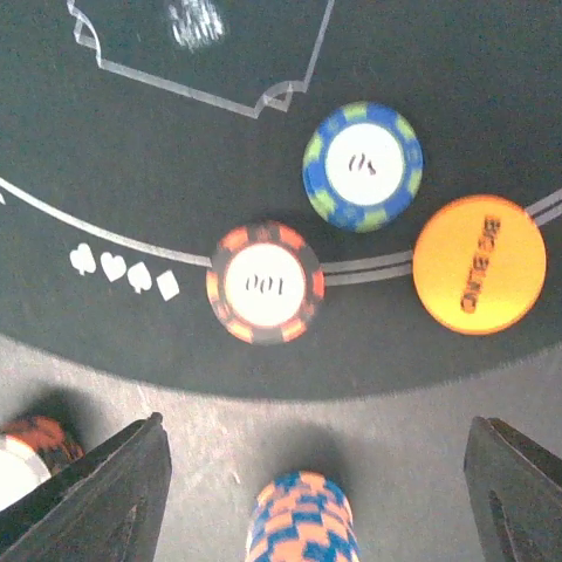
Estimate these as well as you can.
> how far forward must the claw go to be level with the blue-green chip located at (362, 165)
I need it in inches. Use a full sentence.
Only counting the approach direction, the blue-green chip located at (362, 165) is forward of the fingertip plane by 3.5 inches.
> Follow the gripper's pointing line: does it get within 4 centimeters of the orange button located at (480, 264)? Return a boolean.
false
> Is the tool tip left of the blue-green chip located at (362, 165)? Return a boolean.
true
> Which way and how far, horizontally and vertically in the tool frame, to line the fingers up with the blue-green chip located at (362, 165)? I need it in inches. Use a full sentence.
To center the blue-green chip located at (362, 165) on the tool axis, the gripper moves 0.6 inches right and 1.5 inches up.
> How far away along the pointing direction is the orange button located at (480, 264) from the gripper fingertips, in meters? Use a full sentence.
The approach depth from the fingertips to the orange button located at (480, 264) is about 0.082 meters.
